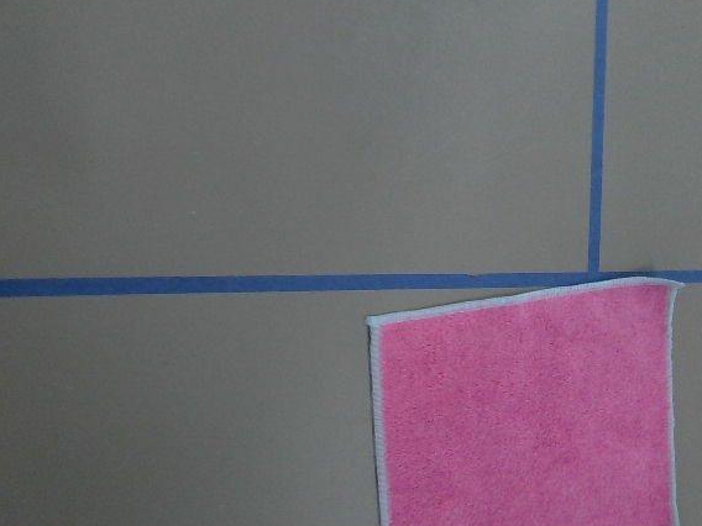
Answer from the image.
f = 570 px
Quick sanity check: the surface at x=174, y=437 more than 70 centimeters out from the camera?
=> Nope.
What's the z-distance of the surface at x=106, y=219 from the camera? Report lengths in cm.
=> 30.8 centimeters.
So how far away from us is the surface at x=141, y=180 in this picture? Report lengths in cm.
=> 31.2 centimeters.
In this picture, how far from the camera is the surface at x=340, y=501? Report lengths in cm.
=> 36.1 centimeters.
